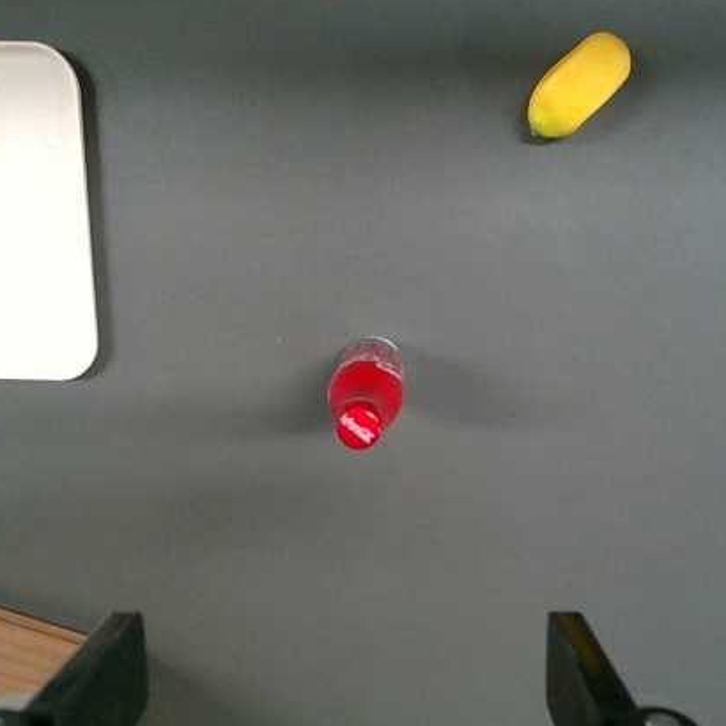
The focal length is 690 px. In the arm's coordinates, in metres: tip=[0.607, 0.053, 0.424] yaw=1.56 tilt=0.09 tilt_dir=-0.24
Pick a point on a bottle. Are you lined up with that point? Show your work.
Bottle: pixel (367, 385)
Spot straight below the gripper: (378, 367)
Offset right in the image ≈ -0.006 m
Offset up in the image ≈ -0.006 m
Image right, in the arm's axes = (cos(yaw), sin(yaw)) = (cos(1.56), sin(1.56)) = (0.011, 1.000)
Image up, in the arm's axes = (-sin(yaw), cos(yaw)) = (-1.000, 0.011)
Move = offset right × image right + offset up × image up = -0.006 × (0.011, 1.000) + (-0.006) × (-1.000, 0.011) = (0.006, -0.006) m
Goal = tip + move = (0.607, 0.053) + (0.006, -0.006) = (0.613, 0.047) m
Length of the move = √(0.006² + (-0.006)²) = 0.008 m
Lined up (within 0.02 m)? 0.008 < 0.02, so yes
